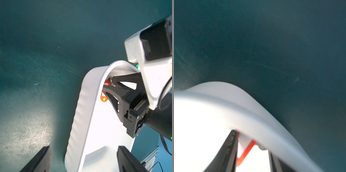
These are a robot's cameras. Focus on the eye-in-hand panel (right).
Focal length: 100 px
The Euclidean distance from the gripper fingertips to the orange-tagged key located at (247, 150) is 13 mm.
